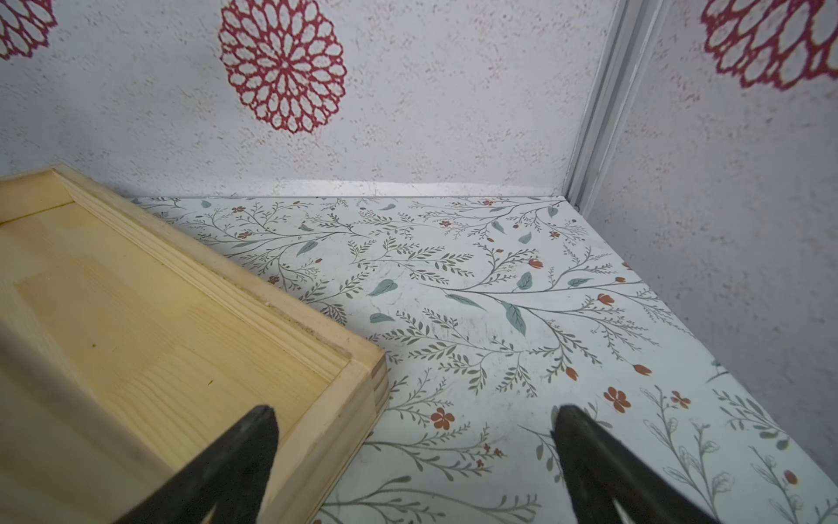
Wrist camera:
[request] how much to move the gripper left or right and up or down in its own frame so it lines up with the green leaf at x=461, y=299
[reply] 1.7 inches right; 2.9 inches down.
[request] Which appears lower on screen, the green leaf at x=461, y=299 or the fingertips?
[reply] The fingertips.
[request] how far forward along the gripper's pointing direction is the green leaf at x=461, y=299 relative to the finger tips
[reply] 7.0 inches.
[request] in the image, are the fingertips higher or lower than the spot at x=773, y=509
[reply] Higher.
